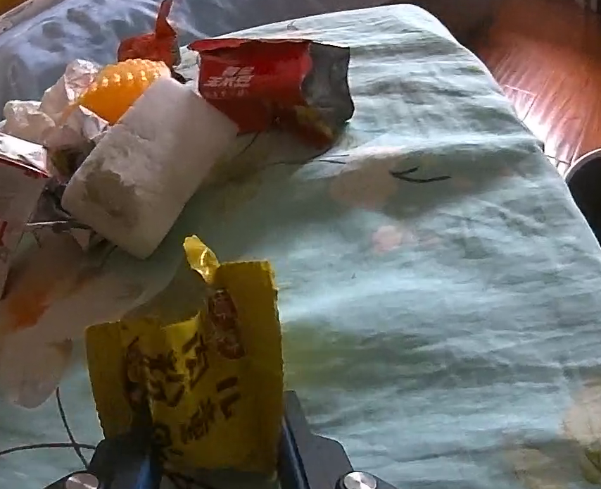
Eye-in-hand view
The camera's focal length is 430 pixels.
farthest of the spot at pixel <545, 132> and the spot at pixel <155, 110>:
the spot at pixel <545, 132>
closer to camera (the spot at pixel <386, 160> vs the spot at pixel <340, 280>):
the spot at pixel <340, 280>
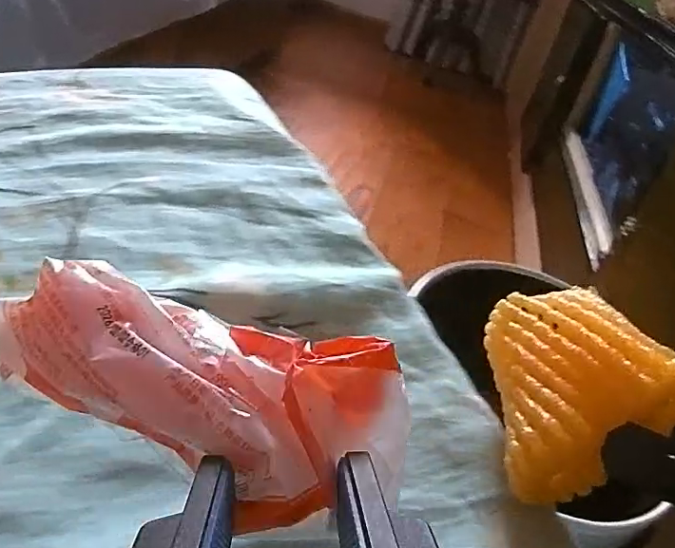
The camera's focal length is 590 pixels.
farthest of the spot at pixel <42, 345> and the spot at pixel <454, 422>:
the spot at pixel <454, 422>
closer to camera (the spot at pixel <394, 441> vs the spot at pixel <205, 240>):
the spot at pixel <394, 441>
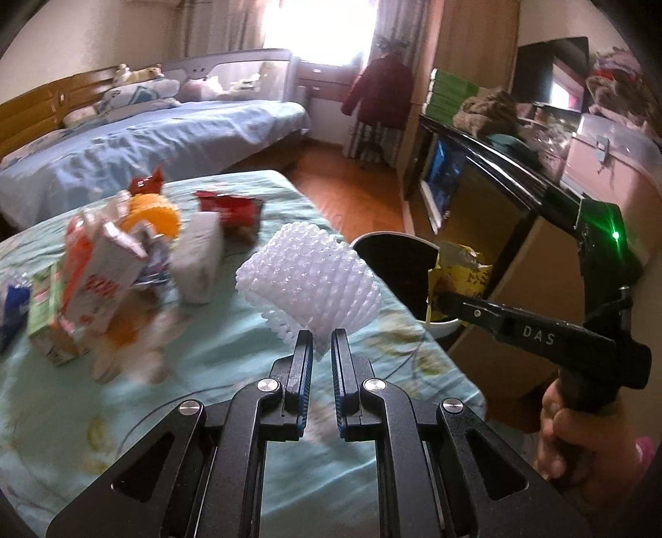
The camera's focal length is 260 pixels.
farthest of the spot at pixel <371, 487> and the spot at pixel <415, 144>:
the spot at pixel <415, 144>
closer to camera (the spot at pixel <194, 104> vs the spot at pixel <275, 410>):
the spot at pixel <275, 410>
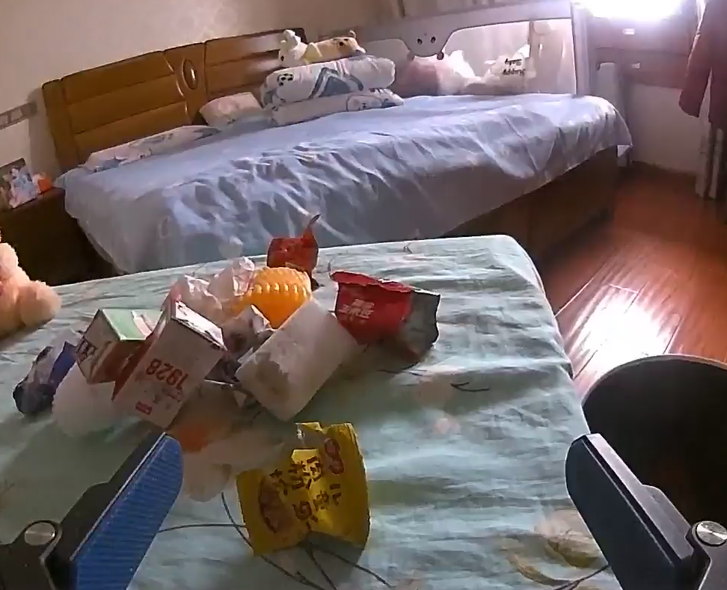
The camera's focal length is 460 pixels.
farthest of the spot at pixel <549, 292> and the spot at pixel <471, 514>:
the spot at pixel <549, 292>
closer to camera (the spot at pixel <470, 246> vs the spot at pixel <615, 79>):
the spot at pixel <470, 246>
